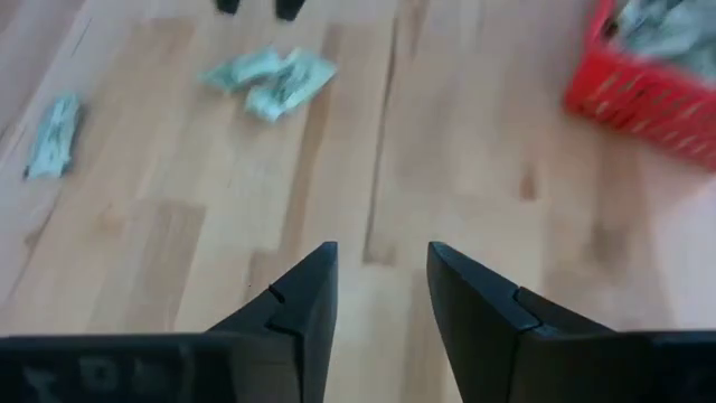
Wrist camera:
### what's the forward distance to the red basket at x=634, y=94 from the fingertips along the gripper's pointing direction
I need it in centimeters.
7.9 centimeters

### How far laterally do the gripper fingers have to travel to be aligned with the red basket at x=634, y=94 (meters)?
right by 0.120 meters

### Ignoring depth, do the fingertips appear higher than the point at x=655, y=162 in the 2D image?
no

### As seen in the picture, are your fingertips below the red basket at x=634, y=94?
yes

